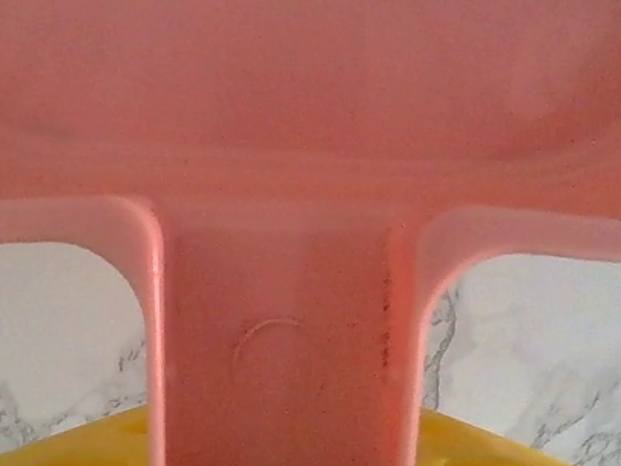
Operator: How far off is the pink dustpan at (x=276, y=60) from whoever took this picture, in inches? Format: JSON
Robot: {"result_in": 3.6}
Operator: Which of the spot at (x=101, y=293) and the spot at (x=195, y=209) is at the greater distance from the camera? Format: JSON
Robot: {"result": "spot at (x=101, y=293)"}
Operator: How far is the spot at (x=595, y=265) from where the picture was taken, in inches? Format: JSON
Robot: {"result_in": 5.4}
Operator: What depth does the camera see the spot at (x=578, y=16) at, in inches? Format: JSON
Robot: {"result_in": 3.7}
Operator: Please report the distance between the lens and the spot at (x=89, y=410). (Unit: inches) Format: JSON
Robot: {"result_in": 5.5}
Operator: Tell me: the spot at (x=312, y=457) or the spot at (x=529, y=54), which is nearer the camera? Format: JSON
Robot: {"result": "spot at (x=312, y=457)"}
